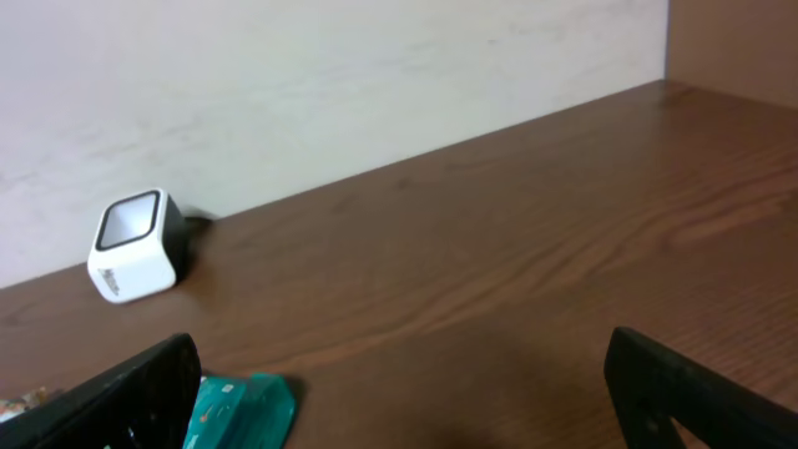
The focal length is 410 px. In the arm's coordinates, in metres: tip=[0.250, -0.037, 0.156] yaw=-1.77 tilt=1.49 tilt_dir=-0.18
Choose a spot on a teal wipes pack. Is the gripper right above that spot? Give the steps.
Teal wipes pack: at (242, 415)
Where the gripper would land: below the picture
Error right in the picture ≈ -0.134 m
Error up in the picture ≈ 0.095 m
Picture right, in the arm's axes = (cos(yaw), sin(yaw)) = (cos(-1.77), sin(-1.77)) = (-0.198, -0.980)
Picture up, in the arm's axes = (-sin(yaw), cos(yaw)) = (0.980, -0.198)
Move = error right · picture right + error up · picture up = -0.134 · (-0.198, -0.980) + 0.095 · (0.980, -0.198) = (0.120, 0.113) m
Goal = tip + move = (0.250, -0.037) + (0.120, 0.113) = (0.370, 0.076) m
Length of the move = √(0.120² + 0.113²) = 0.165 m
Lined up (within 0.02 m)? 0.165 ≥ 0.02, so no
